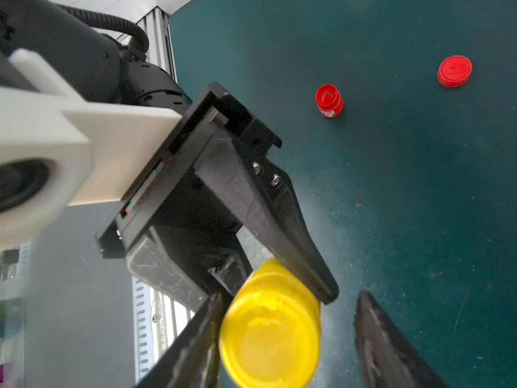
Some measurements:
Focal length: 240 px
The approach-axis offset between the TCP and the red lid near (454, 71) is 24.2 centimetres.
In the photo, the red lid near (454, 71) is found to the right of the gripper.
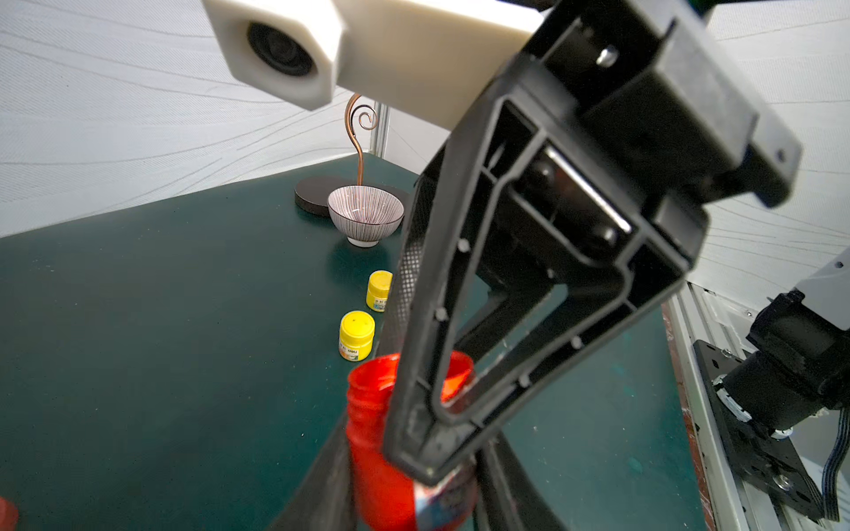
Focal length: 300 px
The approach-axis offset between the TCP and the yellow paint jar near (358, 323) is 16.6 centimetres.
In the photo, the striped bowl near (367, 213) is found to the left of the gripper.
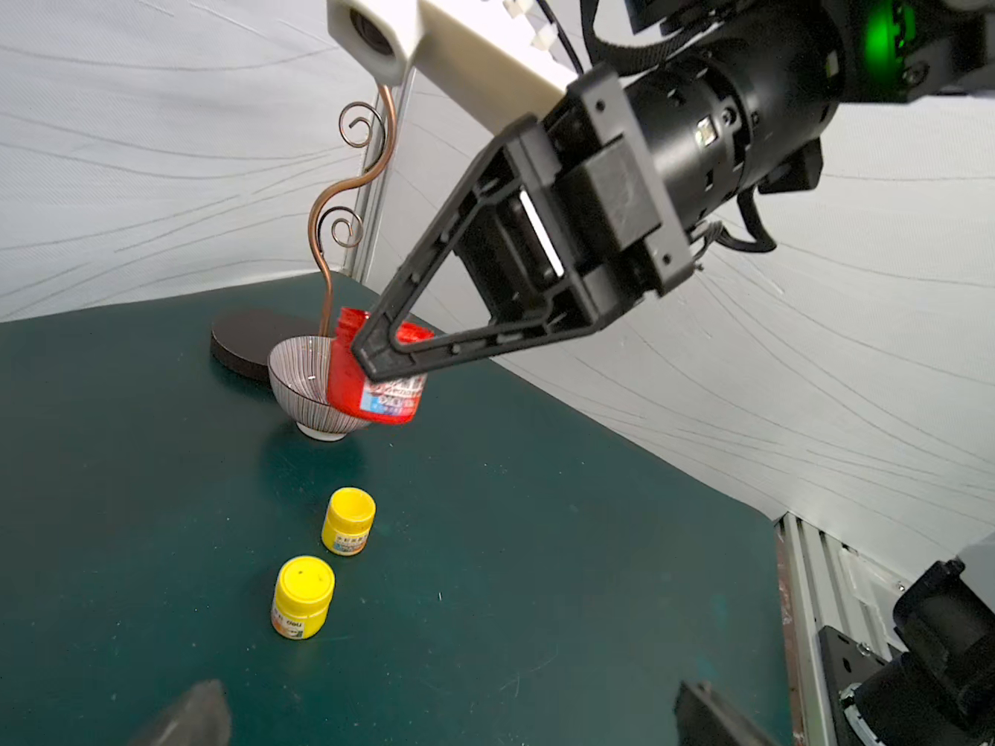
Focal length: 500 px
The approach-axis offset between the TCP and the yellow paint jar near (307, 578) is 16.6 centimetres.
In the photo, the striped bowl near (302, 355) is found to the left of the gripper.
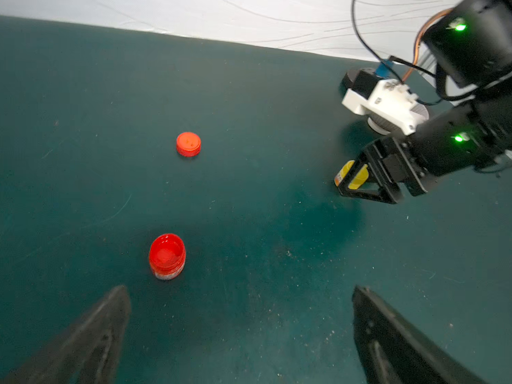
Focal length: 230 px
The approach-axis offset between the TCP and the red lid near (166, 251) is 9.5 centimetres.
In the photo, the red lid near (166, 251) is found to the left of the gripper.
